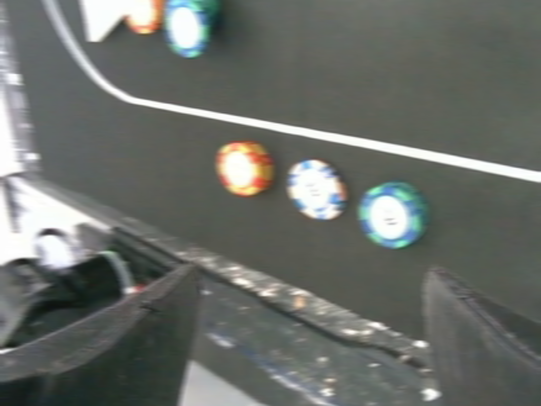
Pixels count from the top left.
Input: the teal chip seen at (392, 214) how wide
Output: 43 millimeters
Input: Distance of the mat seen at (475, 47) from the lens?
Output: 248 millimeters
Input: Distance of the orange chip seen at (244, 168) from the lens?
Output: 361 millimeters
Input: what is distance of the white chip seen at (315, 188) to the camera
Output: 332 millimeters
